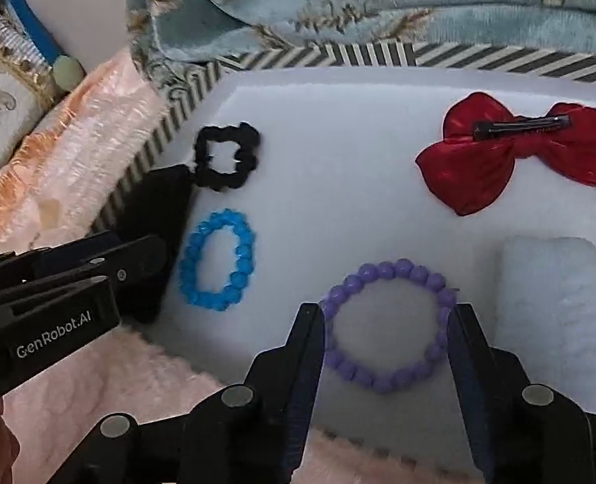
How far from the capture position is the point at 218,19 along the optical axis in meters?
0.41

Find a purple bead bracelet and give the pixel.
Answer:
(386, 327)

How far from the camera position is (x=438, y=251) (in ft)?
0.65

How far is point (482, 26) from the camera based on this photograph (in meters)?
0.25

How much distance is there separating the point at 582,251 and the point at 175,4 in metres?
0.44

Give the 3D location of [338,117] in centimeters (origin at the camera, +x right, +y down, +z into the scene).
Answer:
(2.7, -8.7, 28.1)

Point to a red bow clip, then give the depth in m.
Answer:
(517, 151), 0.196 m

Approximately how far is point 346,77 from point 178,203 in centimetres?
15.1

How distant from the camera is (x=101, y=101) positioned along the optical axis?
485 mm

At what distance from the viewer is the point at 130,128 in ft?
1.36

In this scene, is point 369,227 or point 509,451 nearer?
point 509,451

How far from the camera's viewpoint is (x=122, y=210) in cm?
28.3

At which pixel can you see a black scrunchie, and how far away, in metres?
[227,158], 0.306 metres

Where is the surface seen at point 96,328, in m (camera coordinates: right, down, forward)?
(-0.072, 0.031, 0.132)

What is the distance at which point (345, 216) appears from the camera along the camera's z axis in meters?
0.23

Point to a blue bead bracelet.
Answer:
(218, 266)

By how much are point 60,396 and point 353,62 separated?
32.2 cm

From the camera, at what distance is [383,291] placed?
20.0 centimetres

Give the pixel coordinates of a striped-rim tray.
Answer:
[517,65]

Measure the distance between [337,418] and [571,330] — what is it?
0.11m

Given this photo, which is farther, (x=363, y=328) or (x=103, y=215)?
(x=103, y=215)

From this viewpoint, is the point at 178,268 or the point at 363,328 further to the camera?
the point at 178,268
